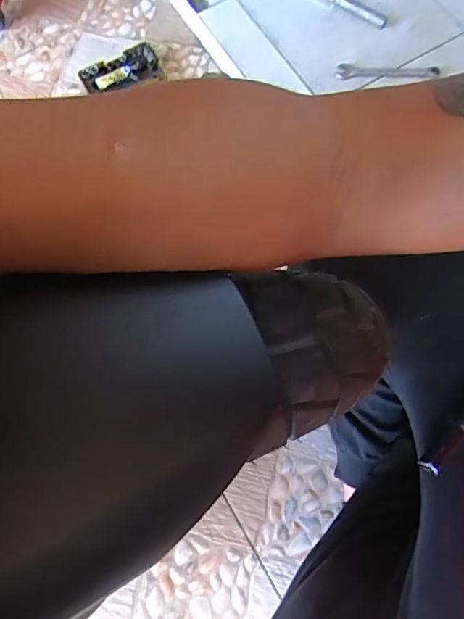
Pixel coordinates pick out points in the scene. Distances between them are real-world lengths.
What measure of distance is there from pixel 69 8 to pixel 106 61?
8.42 inches

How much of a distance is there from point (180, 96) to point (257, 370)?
128 mm

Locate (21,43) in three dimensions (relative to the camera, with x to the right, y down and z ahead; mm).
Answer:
(-448, -566, 960)

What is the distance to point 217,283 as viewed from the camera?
0.208 m

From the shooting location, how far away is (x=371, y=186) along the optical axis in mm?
216

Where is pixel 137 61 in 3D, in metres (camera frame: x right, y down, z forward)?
(-0.189, -0.494, 0.902)

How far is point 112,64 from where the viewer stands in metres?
0.897

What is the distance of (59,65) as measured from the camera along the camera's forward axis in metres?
0.937

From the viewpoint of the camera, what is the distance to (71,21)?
97.0 centimetres

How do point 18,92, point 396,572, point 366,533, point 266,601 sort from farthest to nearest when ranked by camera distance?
point 18,92 > point 266,601 > point 366,533 > point 396,572

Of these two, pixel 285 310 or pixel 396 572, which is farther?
pixel 396 572

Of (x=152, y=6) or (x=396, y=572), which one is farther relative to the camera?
(x=152, y=6)

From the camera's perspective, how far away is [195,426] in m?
0.212

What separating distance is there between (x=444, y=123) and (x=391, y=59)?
0.706 metres

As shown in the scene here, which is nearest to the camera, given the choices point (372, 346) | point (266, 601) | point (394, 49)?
point (372, 346)

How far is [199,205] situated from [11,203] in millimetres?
66

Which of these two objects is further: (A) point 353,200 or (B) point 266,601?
(B) point 266,601

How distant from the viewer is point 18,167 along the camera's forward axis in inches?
5.89

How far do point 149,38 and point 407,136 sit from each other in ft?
3.049

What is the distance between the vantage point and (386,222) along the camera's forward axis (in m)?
0.226

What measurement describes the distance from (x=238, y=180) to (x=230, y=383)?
0.093 metres

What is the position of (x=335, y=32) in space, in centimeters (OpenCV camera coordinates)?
(18.6, -49.8, 81.3)

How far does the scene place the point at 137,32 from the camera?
96.3 centimetres
